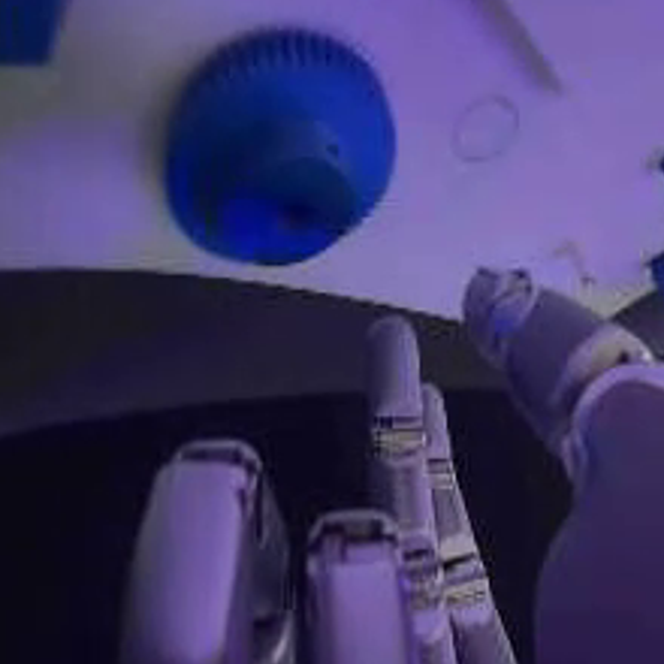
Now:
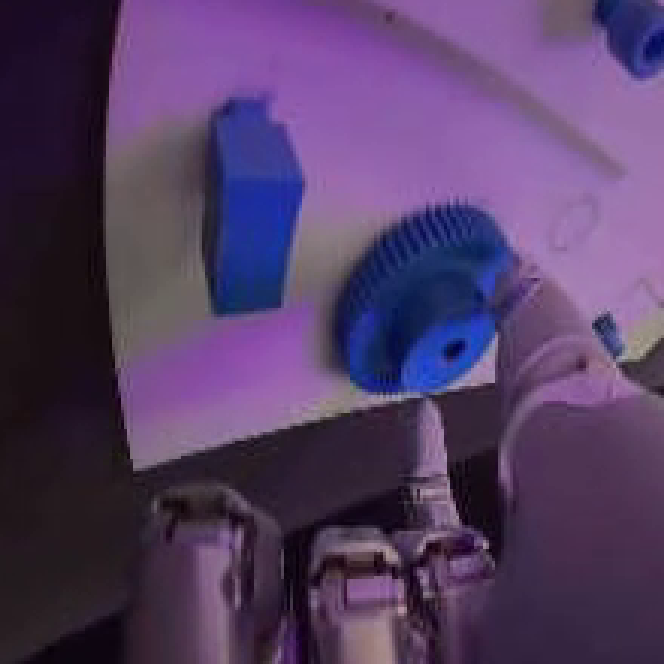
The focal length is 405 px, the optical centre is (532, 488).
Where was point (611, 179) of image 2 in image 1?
[539, 86]
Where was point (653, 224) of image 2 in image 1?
[588, 181]
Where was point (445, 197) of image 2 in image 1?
[318, 24]
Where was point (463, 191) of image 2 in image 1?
[344, 27]
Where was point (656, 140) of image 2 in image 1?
[602, 67]
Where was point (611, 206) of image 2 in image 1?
[538, 131]
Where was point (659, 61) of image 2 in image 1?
out of view
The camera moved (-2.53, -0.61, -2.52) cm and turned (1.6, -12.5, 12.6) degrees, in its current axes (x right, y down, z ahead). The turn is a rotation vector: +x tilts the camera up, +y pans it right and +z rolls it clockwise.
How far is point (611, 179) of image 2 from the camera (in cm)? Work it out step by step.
Same point in image 1: (539, 86)
Lens distortion: too large to triangulate
Depth by eye ~ 13.3 cm
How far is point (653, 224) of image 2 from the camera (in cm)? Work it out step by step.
Same point in image 1: (588, 181)
Lens distortion: too large to triangulate
Depth by eye ~ 18.1 cm
